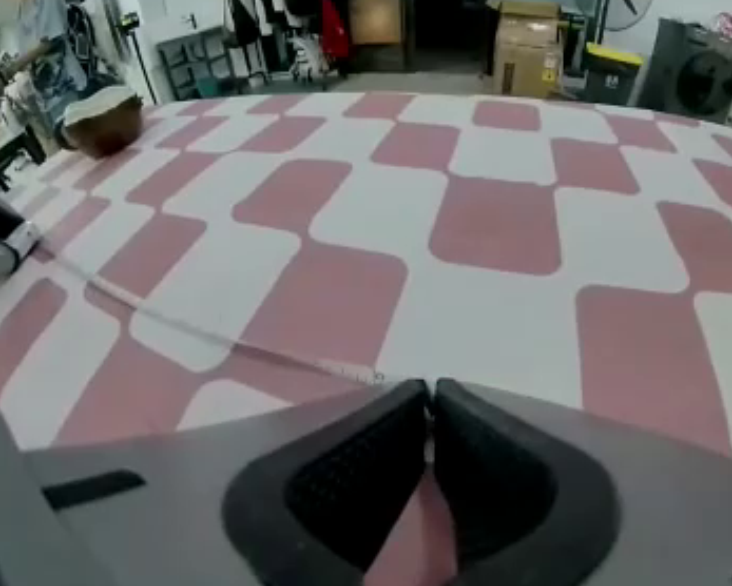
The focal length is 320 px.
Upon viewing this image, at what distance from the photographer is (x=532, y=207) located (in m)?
0.168

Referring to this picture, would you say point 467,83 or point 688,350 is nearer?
point 688,350

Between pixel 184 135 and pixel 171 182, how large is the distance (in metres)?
0.116

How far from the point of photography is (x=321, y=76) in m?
2.650

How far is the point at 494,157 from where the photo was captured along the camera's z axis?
0.689ft

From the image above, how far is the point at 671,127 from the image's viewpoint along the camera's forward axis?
21.0 centimetres

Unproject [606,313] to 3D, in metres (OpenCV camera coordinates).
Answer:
(0.104, 0.013, 0.117)

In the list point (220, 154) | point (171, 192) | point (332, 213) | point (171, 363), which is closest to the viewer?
point (171, 363)

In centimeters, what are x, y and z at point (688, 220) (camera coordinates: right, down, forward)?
(20.2, -3.7, 13.5)

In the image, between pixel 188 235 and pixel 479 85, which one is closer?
pixel 188 235

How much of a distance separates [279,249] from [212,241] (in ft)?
0.165

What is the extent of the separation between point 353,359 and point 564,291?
9.8 centimetres

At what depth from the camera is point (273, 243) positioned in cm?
18.4

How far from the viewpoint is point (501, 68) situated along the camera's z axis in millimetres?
1796

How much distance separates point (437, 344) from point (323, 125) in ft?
0.828

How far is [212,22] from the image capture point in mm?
2577

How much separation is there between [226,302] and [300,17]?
312.3 cm

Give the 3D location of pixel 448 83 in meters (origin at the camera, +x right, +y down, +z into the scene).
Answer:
(0.678, -1.862, 2.380)

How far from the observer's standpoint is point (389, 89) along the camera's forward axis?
7.936 feet

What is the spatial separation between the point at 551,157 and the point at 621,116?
15.3 cm

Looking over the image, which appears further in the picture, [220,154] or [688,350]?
[220,154]

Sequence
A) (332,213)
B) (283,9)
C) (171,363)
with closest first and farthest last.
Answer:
(171,363), (332,213), (283,9)

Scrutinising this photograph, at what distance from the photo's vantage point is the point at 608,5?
1.314 metres
